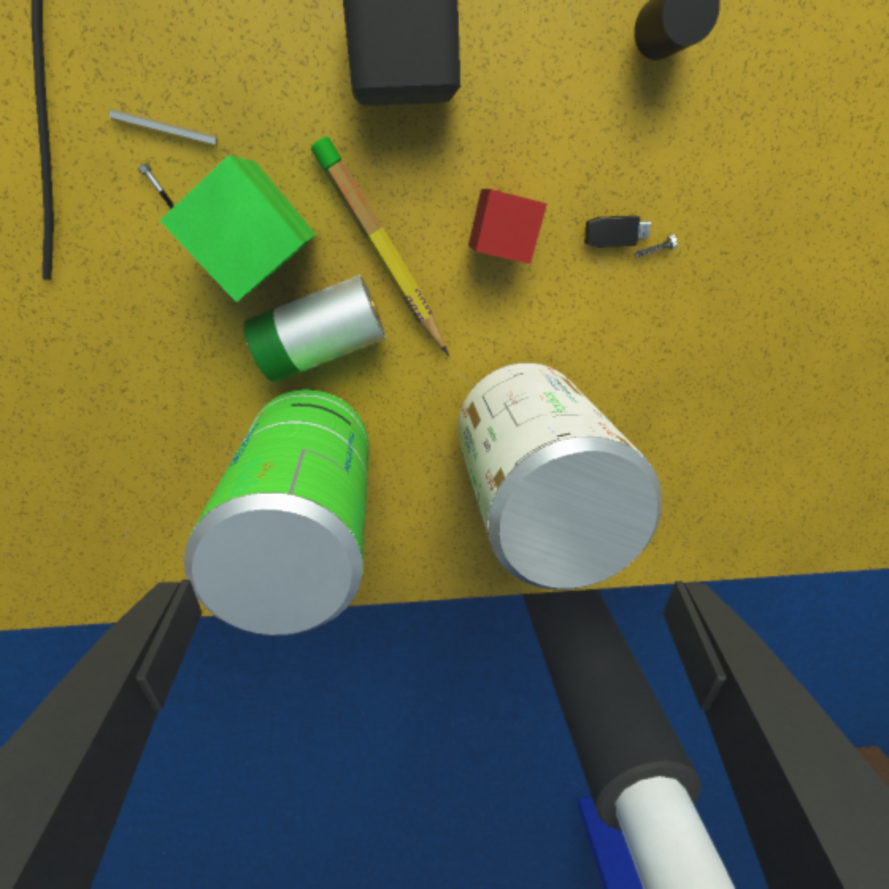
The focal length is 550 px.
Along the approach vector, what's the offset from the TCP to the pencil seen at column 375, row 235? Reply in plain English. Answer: The gripper's remaining advance to be level with the pencil seen at column 375, row 235 is 0.202 metres.
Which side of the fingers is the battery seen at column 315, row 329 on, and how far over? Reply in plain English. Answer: With respect to the gripper tips, the lateral displacement of the battery seen at column 315, row 329 is 0.057 metres left.
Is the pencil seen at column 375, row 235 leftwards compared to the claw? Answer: Yes
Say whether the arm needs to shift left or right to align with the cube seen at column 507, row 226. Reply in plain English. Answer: To center on the cube seen at column 507, row 226, the arm must translate right.
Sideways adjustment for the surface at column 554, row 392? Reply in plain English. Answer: The lateral shift required before the jaws line up with the surface at column 554, row 392 is 0.056 metres right.
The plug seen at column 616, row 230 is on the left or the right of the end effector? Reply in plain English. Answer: The lateral correction needed for the plug seen at column 616, row 230 is to the right.
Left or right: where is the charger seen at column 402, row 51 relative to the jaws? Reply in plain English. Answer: Horizontally, the charger seen at column 402, row 51 is offset from the gripper to the left.
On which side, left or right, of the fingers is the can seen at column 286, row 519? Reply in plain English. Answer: To line up with the can seen at column 286, row 519, the gripper must shift left.
